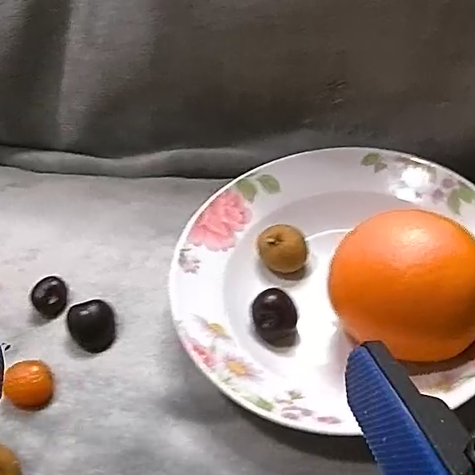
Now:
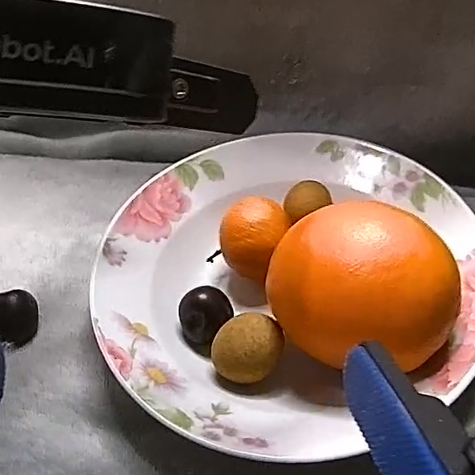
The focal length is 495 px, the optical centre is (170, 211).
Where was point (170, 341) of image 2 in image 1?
[244, 338]
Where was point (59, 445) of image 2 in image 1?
[146, 438]
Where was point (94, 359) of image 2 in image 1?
[175, 358]
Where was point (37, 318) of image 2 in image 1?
[114, 325]
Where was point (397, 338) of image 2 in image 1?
[442, 328]
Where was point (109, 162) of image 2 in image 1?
[168, 179]
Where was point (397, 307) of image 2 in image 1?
[443, 297]
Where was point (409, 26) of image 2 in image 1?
[439, 47]
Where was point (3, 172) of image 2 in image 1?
[65, 192]
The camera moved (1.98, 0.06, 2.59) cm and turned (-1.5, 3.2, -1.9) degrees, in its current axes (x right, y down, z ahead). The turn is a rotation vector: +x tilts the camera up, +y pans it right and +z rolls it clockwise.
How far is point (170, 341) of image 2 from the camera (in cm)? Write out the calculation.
In image 1: (244, 338)
Lens distortion: small
Without the rotation = (244, 338) rotated by (1.5, -3.2, 1.9) degrees = (212, 325)
Shift in x = 212 - 170 = 42 px
Pixels from centre = 212 - 170 = 42 px
Depth = (focal length * move right - pixels from centre * move ahead) / shift = (495 * 1.98 - 42 * 2.59) / 42 = (980.1 - 108.78) / 42 = 871.32 / 42 = 20.7 cm
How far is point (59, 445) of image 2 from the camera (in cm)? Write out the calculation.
In image 1: (146, 438)
Lens distortion: too large to triangulate
Estimated depth: about 18.3 cm
